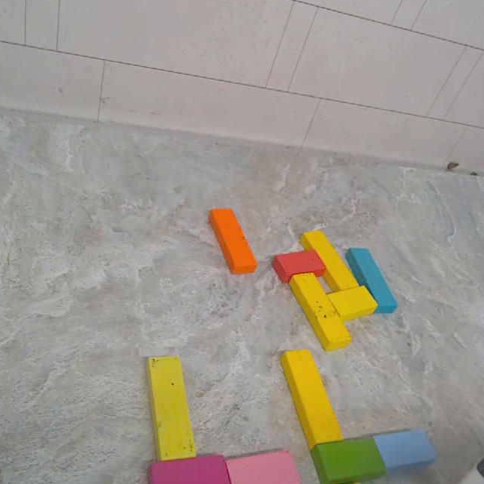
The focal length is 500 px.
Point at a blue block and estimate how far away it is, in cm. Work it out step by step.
Location: (359, 258)
Endpoints: (353, 248), (388, 313)
Size in the image = √((388 - 353)² + (313 - 248)²) = 74 px
True size ≈ 8.7 cm
Depth = focal length × true size / size in the image = 500 × 8.7 / 74 = 58.8 cm
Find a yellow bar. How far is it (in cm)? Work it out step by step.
Location: (169, 383)
Endpoints: (164, 357), (178, 458)
Size in the image = √((178 - 164)² + (458 - 357)²) = 102 px
True size ≈ 8.0 cm
Depth = focal length × true size / size in the image = 500 × 8.0 / 102 = 39.2 cm
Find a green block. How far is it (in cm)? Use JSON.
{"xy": [349, 461], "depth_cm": 42.7}
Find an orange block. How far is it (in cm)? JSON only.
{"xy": [238, 255], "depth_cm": 55.6}
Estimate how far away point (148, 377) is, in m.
0.427
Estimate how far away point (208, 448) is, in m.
0.408
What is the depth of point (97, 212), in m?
0.545
